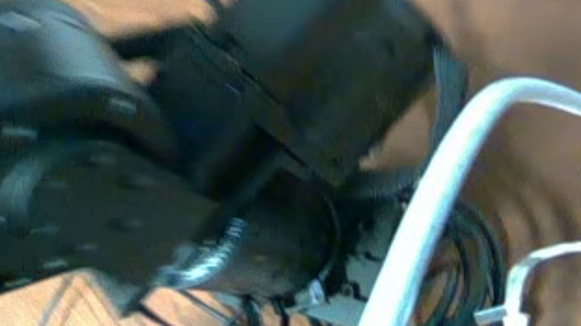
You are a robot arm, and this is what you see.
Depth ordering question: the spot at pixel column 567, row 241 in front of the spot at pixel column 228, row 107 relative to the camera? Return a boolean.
False
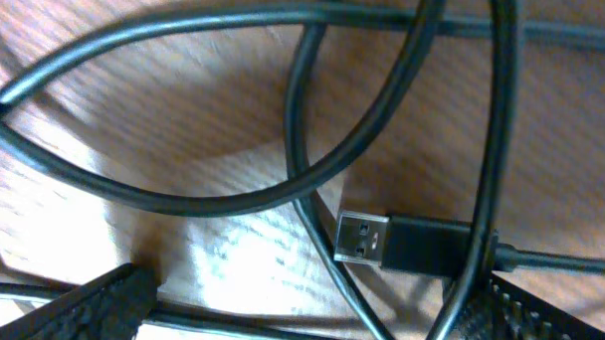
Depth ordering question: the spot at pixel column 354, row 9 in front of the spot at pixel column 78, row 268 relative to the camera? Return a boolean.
True
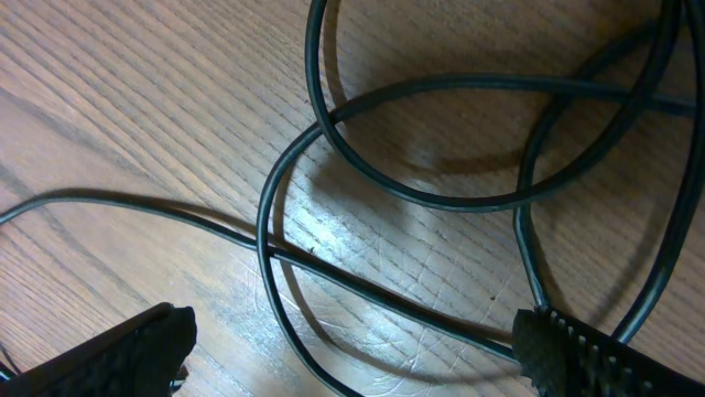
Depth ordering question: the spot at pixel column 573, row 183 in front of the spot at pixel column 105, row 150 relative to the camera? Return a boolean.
True
